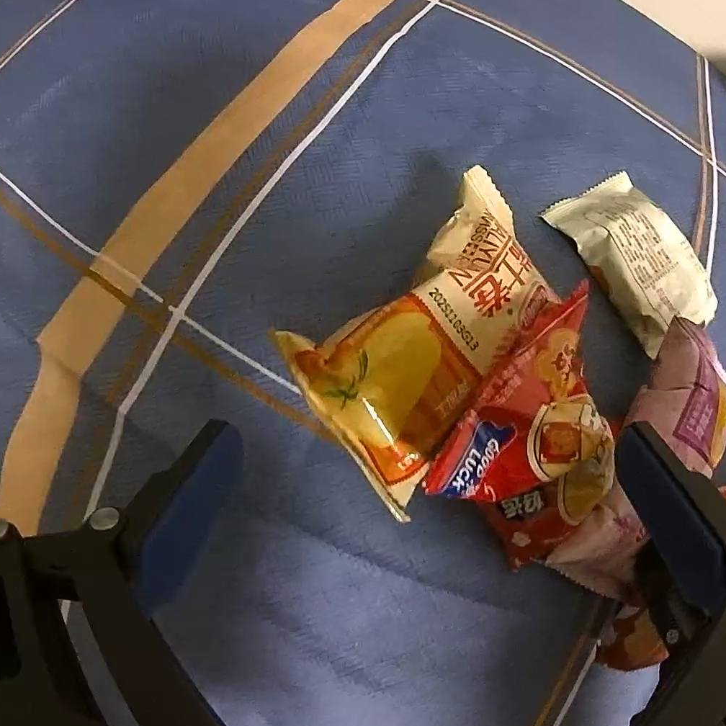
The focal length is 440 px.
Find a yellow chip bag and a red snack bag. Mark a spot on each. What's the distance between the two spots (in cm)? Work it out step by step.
Yellow chip bag: at (397, 374), depth ≈ 11.5 cm
Red snack bag: at (534, 422), depth ≈ 11.1 cm
Gap in the image plane ≈ 3.8 cm
Depth gap = 11.5 - 11.1 = 0.4 cm
Total distance = sqrt(gap in the image plane^2 + depth gap^2) = sqrt(3.8^2 + 0.4^2) = 3.8 cm
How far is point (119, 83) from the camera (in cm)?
16.3
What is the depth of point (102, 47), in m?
0.17
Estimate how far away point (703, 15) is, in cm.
26.6
